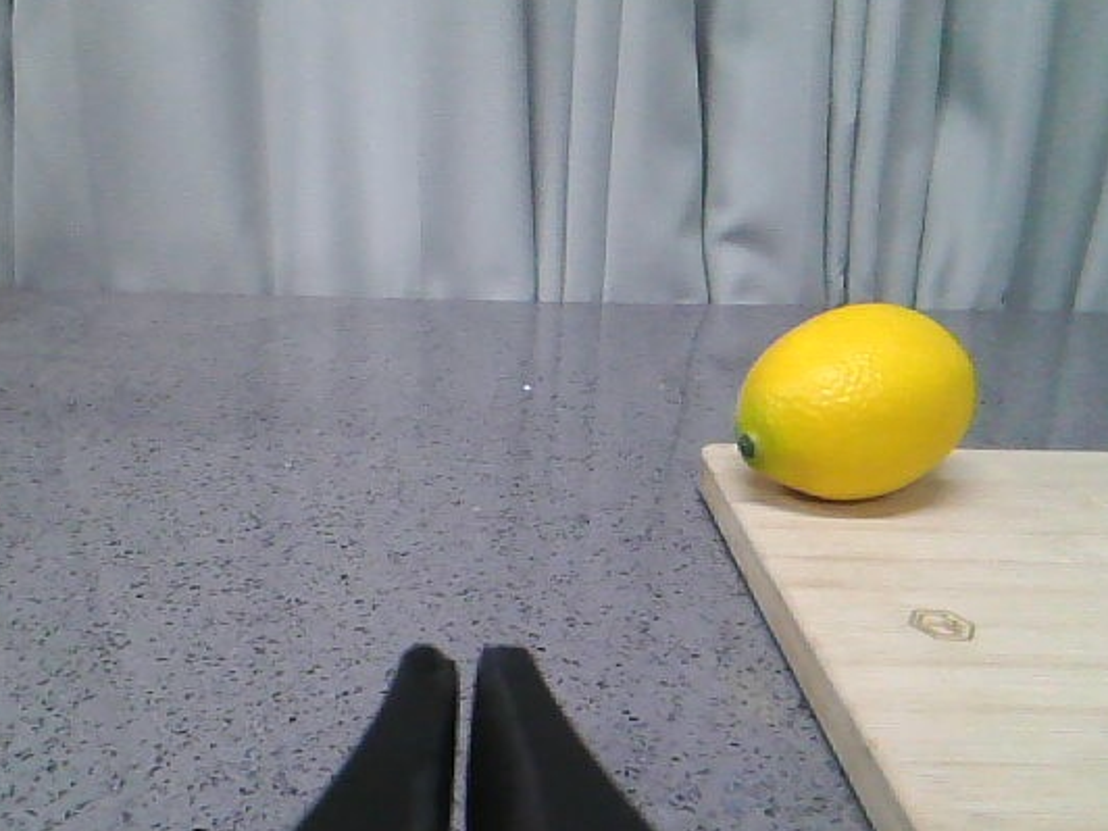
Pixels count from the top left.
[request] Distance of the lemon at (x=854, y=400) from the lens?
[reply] 337 mm
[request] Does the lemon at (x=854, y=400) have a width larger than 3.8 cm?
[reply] Yes
